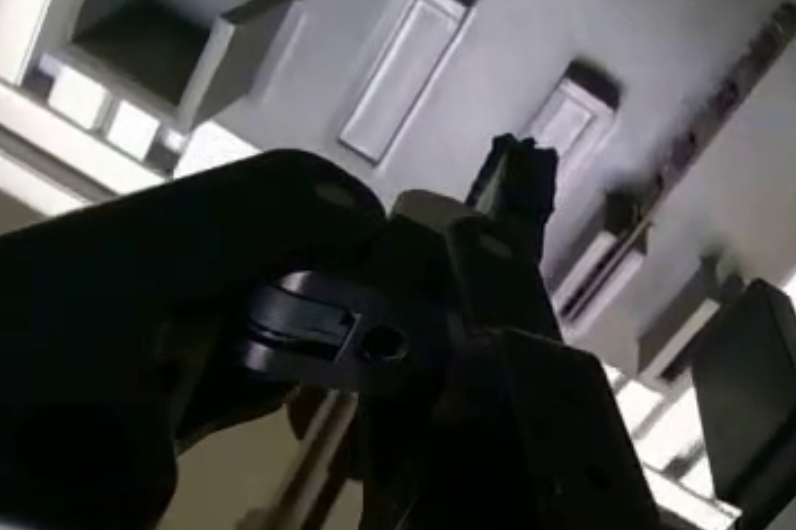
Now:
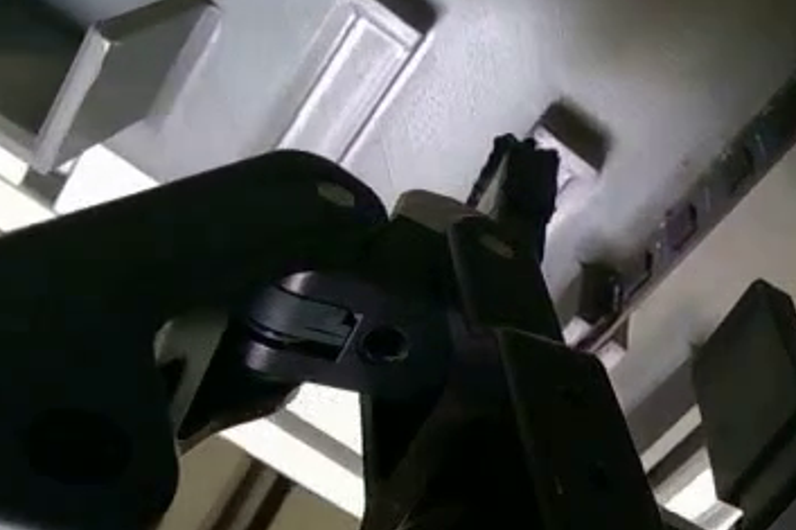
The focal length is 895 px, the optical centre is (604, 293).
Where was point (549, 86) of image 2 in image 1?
[569, 47]
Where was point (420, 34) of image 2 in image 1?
[466, 9]
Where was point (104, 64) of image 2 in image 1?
[229, 44]
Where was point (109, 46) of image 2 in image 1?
[234, 29]
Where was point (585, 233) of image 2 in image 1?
[607, 166]
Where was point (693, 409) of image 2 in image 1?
[705, 304]
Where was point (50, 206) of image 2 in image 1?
[170, 177]
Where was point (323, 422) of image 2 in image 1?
hidden
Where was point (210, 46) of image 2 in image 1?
[297, 33]
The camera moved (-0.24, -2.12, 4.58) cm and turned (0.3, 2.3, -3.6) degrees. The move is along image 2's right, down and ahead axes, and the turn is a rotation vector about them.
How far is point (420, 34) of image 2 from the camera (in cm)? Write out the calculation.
Same point in image 1: (466, 9)
Lens distortion: small
With the camera's turn undone = (466, 9) rotated by (-0.3, -2.3, 3.6) degrees = (447, 3)
Shift in y = 3 - 34 = -31 px
Pixels from centre = 3 - 293 = -290 px
Depth = (focal length · move down - pixels from centre · move ahead) / shift = (895 · (-2.12) - (-290) · 4.58) / (-31) = (-1897.4 - (-1328.2)) / (-31) = -569.2 / (-31) = 18.4 cm
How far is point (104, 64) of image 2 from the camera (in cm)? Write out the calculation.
Same point in image 1: (229, 44)
Lens distortion: small
With the camera's turn undone = (229, 44) rotated by (-0.3, -2.3, 3.6) degrees = (203, 20)
Shift in x = 203 - 104 = 99 px
Pixels from centre = 203 - 604 = -401 px
Depth = (focal length · move right - pixels from centre · move ahead) / shift = (895 · (-0.24) - (-401) · 4.58) / 99 = (-214.8 - (-1836.58)) / 99 = 1621.78 / 99 = 16.4 cm
